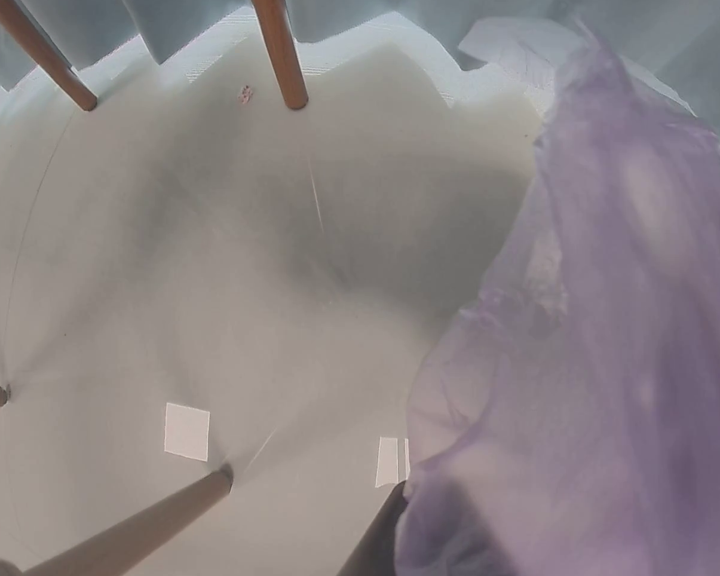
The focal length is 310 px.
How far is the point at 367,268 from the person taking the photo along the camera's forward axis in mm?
312

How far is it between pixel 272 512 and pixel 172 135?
0.45 metres

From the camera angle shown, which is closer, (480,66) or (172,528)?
(172,528)

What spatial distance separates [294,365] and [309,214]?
153 mm

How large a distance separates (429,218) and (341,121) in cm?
15.7

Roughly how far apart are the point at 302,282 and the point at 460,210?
0.18 meters

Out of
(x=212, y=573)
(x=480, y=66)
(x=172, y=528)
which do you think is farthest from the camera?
(x=480, y=66)

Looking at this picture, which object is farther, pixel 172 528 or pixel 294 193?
pixel 294 193

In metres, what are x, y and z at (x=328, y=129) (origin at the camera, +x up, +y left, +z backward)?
(0.181, 0.041, -0.344)

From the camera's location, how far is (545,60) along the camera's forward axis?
33.4 cm

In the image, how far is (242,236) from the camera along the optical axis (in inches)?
12.72

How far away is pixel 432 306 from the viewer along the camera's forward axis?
303 mm

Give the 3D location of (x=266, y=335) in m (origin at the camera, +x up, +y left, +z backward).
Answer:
(-0.045, 0.093, -0.302)

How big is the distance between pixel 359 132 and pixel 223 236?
18.8 centimetres

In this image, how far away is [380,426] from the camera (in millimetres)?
280

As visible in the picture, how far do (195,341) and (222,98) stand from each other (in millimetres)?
296

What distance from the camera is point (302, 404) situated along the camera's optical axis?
0.942ft

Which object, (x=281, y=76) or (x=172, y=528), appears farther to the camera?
(x=281, y=76)

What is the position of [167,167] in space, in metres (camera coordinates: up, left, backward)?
(0.147, 0.235, -0.345)

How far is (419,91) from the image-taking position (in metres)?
0.35

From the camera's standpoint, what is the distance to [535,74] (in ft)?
1.14

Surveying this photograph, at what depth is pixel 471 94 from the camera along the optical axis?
352mm

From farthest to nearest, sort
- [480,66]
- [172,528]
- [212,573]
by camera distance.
1. [480,66]
2. [212,573]
3. [172,528]
